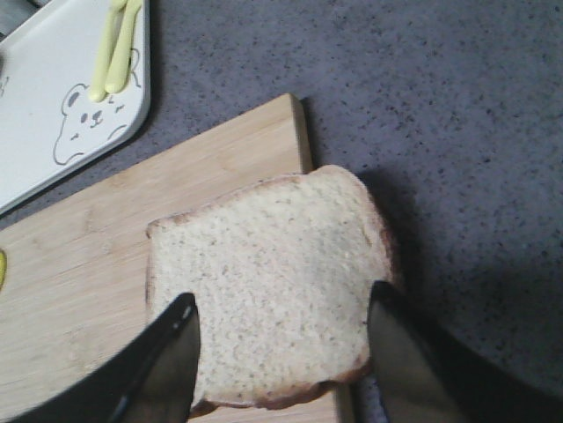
Query: I want to know how far the bread seen at (280,259) is from the camera.
Result: ~20.7 centimetres
Query: Where does the white tray seen at (54,129) sit laterally compared with the fingertips?
Result: left 22.2 centimetres
Query: pointing line of jaws within 1 centimetre of the bread seen at (280,259)
Result: no
Query: Suppose you drive the end effector forward by 20 centimetres. Would you still come up short of the white tray seen at (54,129)?
Result: yes
